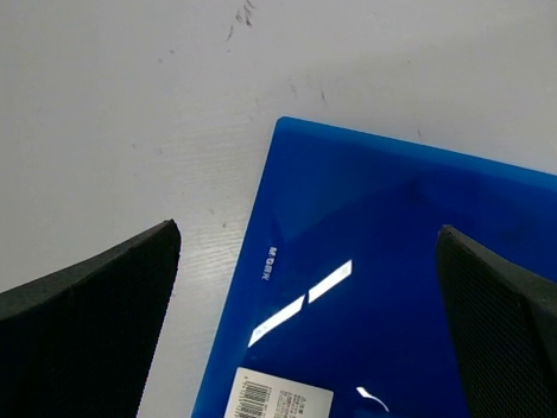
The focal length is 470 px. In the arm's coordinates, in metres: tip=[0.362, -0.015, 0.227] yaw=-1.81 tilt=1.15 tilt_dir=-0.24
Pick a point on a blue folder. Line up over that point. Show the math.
Blue folder: pixel (390, 268)
Where the gripper would land: (317, 273)
Gap right in the picture ~ 0.055 m
Gap up in the picture ~ 0.003 m
Picture right, in the arm's axes = (cos(yaw), sin(yaw)) = (cos(-1.81), sin(-1.81)) = (-0.237, -0.972)
Picture up, in the arm's axes = (-sin(yaw), cos(yaw)) = (0.972, -0.237)
Move = gap right * picture right + gap up * picture up = 0.055 * (-0.237, -0.972) + 0.003 * (0.972, -0.237) = (-0.010, -0.054) m
Goal = tip + move = (0.362, -0.015) + (-0.010, -0.054) = (0.352, -0.069) m
Distance to move = sqrt((-0.010)**2 + (-0.054)**2) = 0.055 m
Lined up before moving (within 0.02 m)? 0.055 >= 0.02, so no
